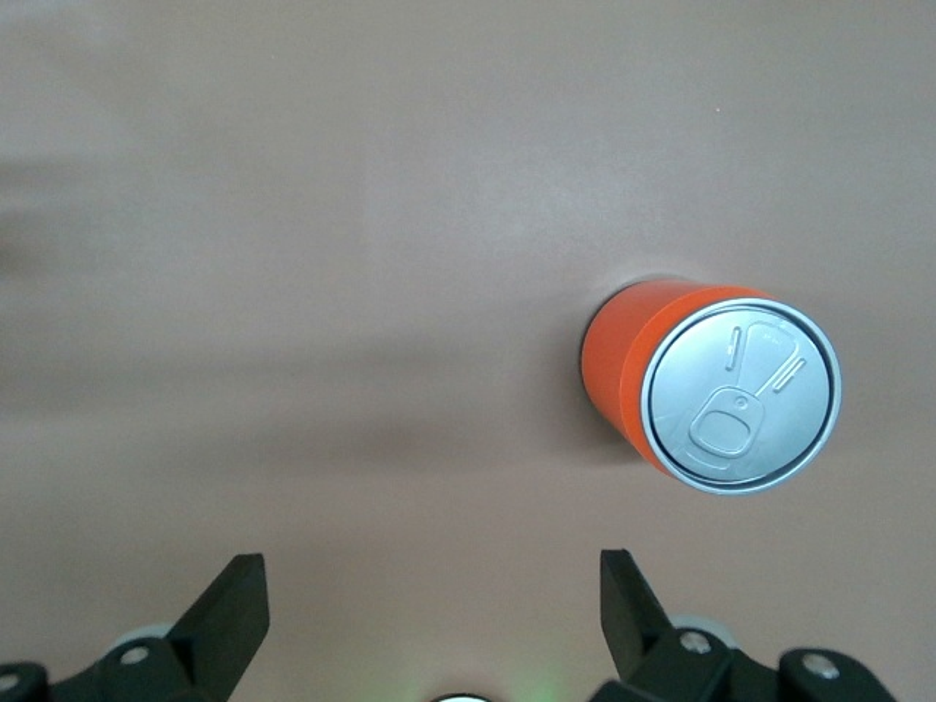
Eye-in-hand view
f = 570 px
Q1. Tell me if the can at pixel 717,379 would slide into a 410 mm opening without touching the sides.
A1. Yes.

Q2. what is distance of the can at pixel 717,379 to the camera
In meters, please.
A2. Roughly 0.458 m.

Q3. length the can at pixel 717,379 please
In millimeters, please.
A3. Roughly 242 mm.

